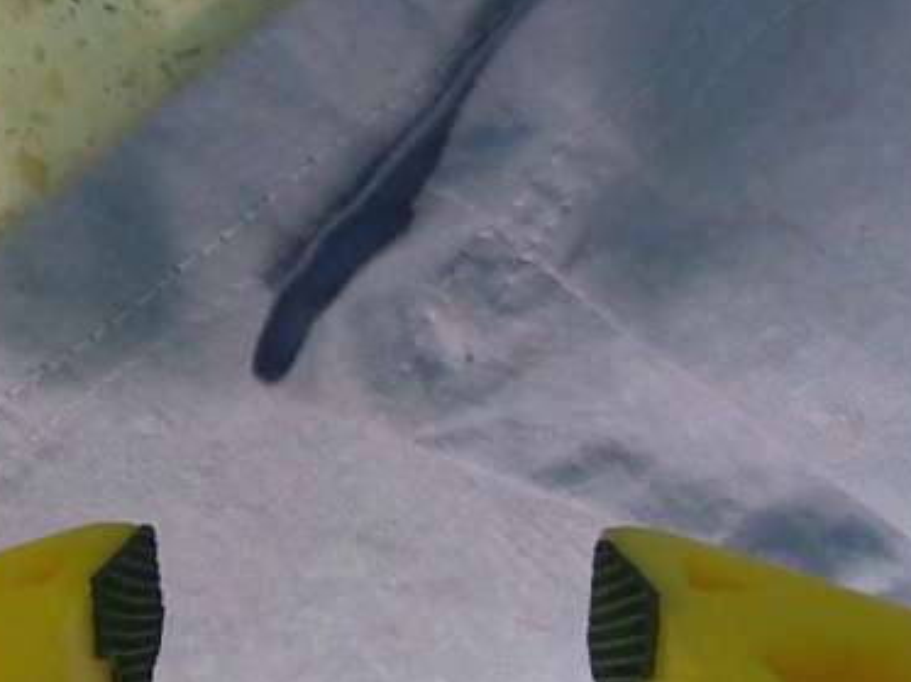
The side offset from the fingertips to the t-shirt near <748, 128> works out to 4.3 cm to the right.
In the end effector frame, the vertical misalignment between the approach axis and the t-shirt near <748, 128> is 3.3 cm up.
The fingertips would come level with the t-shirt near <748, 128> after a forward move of 3.6 cm.
